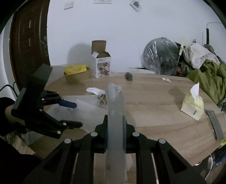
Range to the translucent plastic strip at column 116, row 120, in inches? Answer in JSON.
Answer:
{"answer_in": 3.6}
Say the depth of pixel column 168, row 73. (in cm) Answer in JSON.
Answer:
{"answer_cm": 65.8}
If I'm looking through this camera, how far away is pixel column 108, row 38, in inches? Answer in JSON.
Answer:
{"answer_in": 25.3}
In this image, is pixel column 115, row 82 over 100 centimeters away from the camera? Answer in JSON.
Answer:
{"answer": false}
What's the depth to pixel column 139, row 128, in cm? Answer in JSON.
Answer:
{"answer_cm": 21.8}
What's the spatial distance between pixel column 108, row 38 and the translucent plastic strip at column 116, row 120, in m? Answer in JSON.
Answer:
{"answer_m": 0.758}
